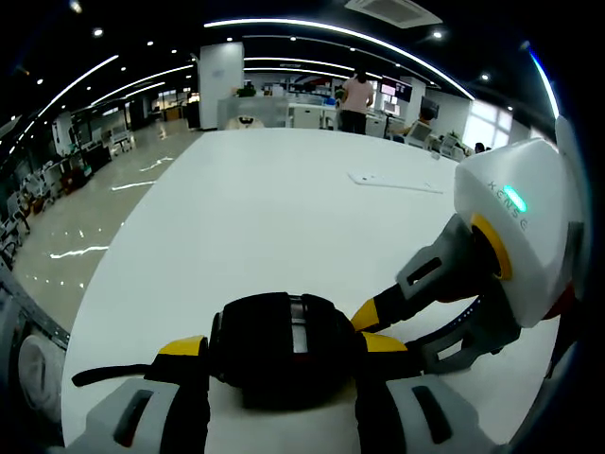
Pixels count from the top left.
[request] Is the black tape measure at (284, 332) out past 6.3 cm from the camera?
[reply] yep
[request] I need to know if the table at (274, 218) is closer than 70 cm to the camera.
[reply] yep
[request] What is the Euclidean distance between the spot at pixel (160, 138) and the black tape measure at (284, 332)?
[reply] Somewhere around 572.1 cm.
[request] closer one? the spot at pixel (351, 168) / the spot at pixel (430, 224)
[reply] The spot at pixel (430, 224) sits closer.
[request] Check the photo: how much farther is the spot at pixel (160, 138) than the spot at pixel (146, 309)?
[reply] by 371.7 cm
